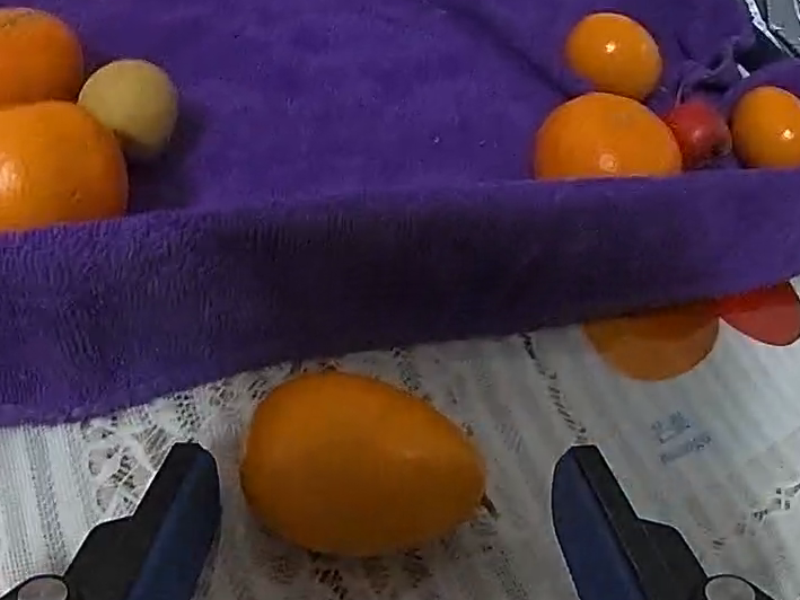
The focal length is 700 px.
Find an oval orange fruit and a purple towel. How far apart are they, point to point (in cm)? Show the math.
Oval orange fruit: at (361, 464), depth ≈ 10.7 cm
Purple towel: at (286, 41), depth ≈ 21.7 cm
Offset in the image plane ≈ 11.1 cm
Depth offset = 21.7 - 10.7 = 11.0 cm
Total distance = √(offset in the image plane² + depth offset²) = √(11.1² + 11.0²) = 15.6 cm
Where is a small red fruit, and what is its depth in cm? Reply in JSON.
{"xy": [700, 133], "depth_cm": 18.8}
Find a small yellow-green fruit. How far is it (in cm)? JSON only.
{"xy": [130, 108], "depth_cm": 15.4}
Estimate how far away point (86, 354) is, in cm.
11.9
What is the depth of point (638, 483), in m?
0.141
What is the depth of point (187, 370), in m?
0.131
